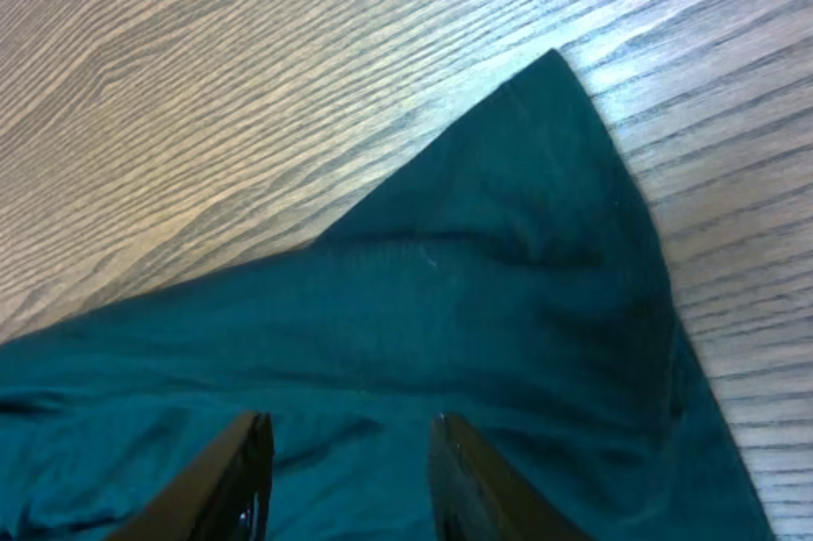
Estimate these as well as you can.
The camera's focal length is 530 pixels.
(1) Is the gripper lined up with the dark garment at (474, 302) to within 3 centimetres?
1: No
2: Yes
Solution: 1: No
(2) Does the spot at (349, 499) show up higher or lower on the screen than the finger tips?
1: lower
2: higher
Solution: 1: lower
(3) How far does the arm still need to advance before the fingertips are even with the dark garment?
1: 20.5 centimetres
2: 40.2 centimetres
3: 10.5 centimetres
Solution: 3: 10.5 centimetres
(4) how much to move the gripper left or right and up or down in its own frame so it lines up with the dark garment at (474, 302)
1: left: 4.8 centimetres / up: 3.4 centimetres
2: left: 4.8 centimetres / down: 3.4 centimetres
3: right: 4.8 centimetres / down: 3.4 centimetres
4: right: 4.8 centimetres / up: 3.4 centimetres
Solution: 3: right: 4.8 centimetres / down: 3.4 centimetres
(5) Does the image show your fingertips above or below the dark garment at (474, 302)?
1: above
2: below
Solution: 2: below
